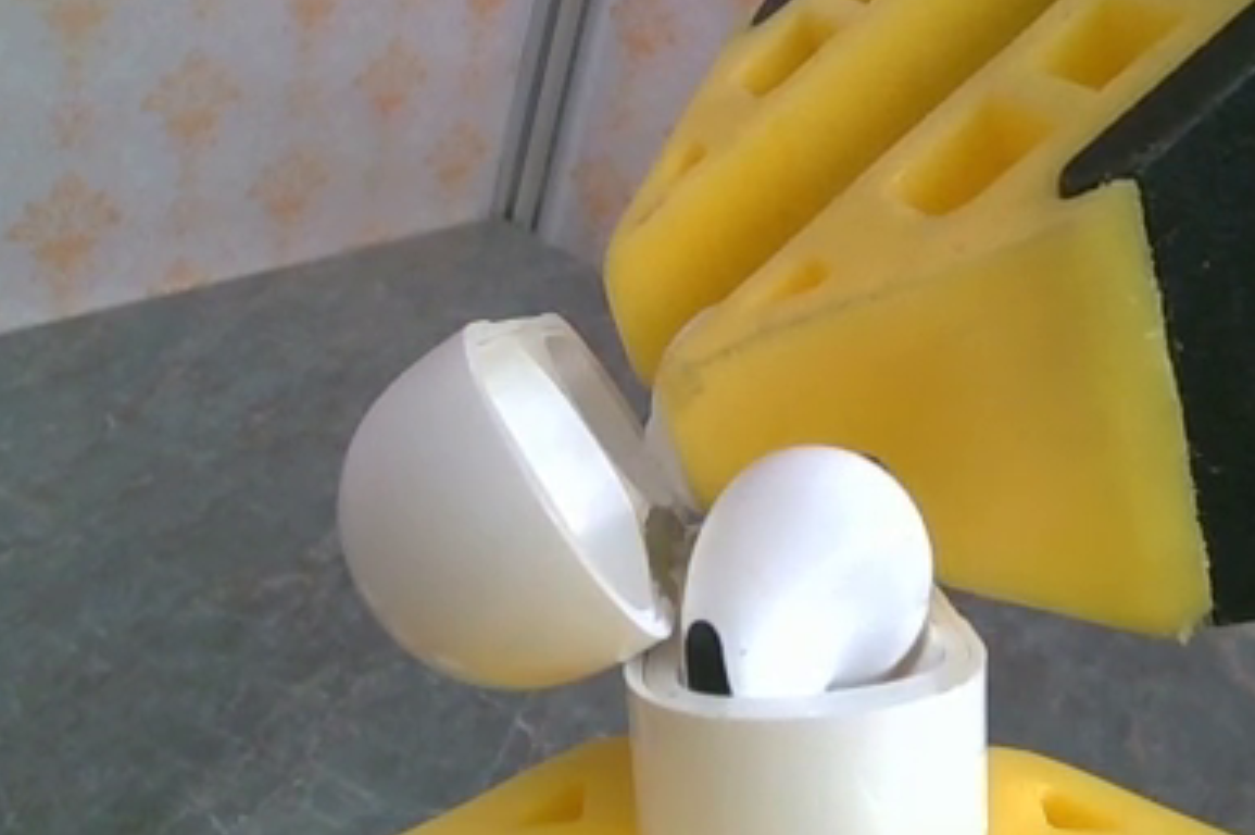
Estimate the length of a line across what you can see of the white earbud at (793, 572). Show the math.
Physical size ≈ 1.4 cm
Endpoints: (686, 572), (930, 572)
Size in the image = 930 − 686 = 244 px
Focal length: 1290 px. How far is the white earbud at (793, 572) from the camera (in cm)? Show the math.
Distance from the camera = focal length × physical size ÷ size in the image = 1290 × 1.4 ÷ 244 = 7.4 cm
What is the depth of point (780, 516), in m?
0.073
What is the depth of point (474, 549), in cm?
6.6
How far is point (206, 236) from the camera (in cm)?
73.6
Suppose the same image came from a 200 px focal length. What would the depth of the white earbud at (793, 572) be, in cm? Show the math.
Distance from the camera = focal length × physical size ÷ size in the image = 200 × 1.4 ÷ 244 = 1.1 cm
